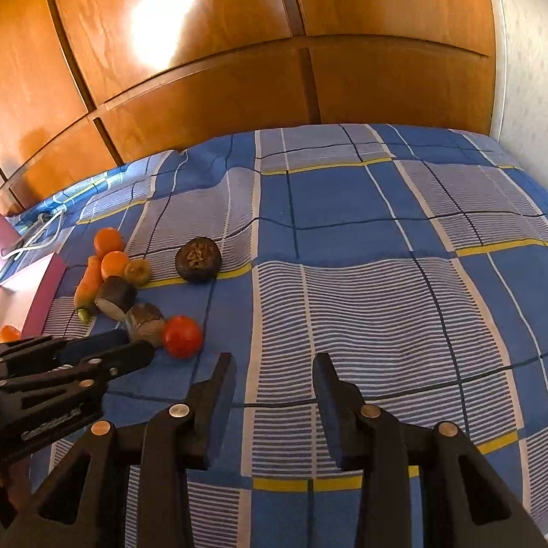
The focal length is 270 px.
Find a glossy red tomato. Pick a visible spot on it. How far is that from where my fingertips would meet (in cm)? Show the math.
Where the fingertips would meet: pixel (276, 362), depth ≈ 12.9 cm
Glossy red tomato: pixel (182, 335), depth ≈ 16.9 cm
Forward = object depth − fingertip depth = 16.9 − 12.9 = 4.0 cm
Right of the fingertips ≈ -6.2 cm
Down from the fingertips ≈ -0.5 cm
Straight-line distance = √(forward² + right² + down²) = √(4.0² + (-6.2)² + (-0.5)²) = 7.4 cm
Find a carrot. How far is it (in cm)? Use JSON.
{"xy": [85, 294], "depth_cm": 21.3}
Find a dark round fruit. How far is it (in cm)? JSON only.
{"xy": [198, 259], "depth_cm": 21.3}
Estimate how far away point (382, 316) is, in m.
0.17
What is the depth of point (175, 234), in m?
0.28
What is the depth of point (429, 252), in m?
0.19
